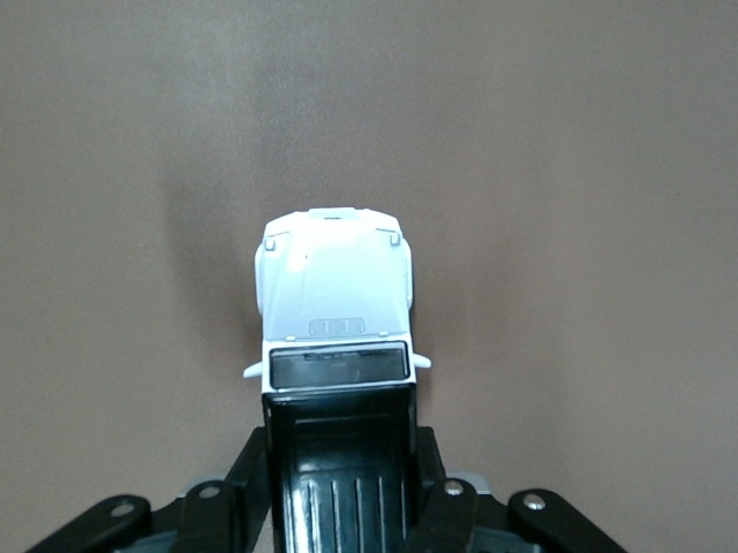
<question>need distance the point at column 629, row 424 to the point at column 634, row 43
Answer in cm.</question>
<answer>Estimated: 15.1 cm.</answer>
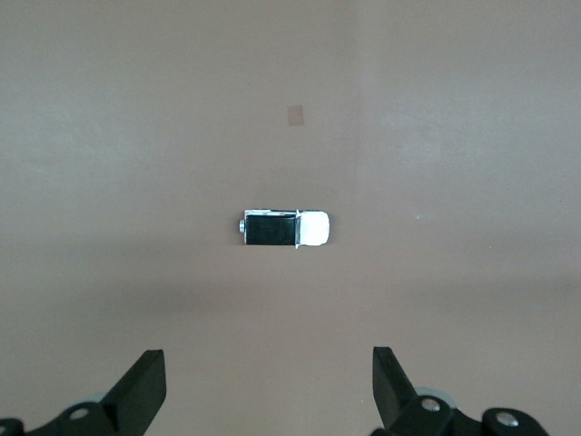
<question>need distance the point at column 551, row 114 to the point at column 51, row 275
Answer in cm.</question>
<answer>Estimated: 81.4 cm.</answer>
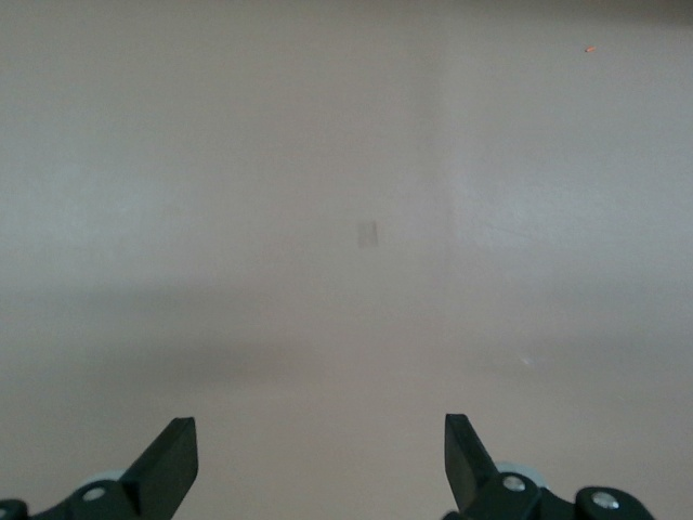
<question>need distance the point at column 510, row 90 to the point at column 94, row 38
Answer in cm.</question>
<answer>Estimated: 47.1 cm.</answer>
